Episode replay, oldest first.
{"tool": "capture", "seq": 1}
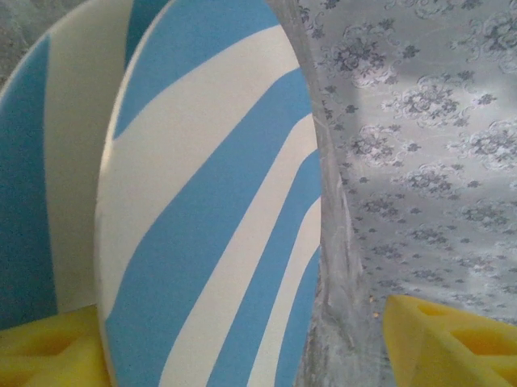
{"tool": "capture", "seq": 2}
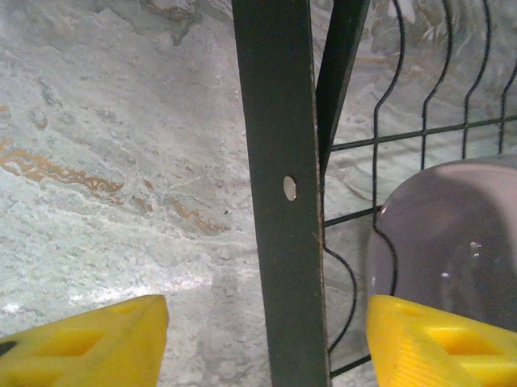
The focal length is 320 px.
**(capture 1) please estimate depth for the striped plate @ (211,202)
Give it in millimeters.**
~81 mm

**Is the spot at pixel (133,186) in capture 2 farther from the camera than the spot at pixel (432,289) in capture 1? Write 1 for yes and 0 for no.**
0

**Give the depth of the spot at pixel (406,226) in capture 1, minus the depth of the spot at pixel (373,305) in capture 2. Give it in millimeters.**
389 mm

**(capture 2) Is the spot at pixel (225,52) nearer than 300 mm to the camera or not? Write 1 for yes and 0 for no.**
1

